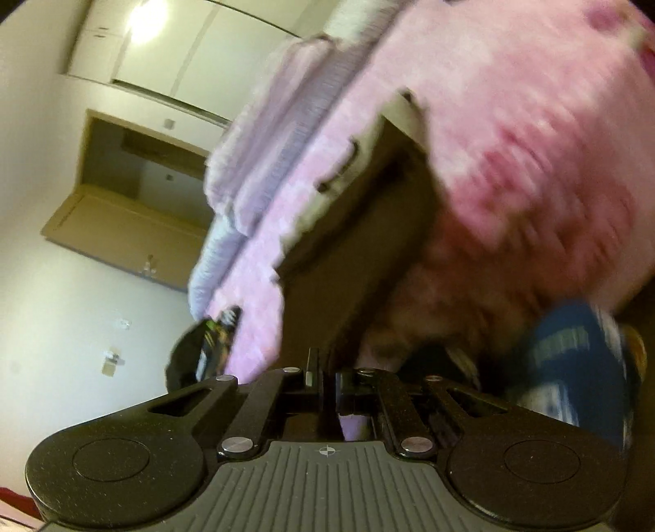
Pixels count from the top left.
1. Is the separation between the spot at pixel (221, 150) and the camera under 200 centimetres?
yes
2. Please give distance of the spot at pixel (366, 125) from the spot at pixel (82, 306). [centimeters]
It comes to 226.1 centimetres.
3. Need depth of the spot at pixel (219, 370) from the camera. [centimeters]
That's 82.9 centimetres.
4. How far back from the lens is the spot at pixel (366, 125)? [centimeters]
Depth: 61.4 centimetres.
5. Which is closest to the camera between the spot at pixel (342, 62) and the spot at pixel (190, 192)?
The nearer one is the spot at pixel (342, 62).
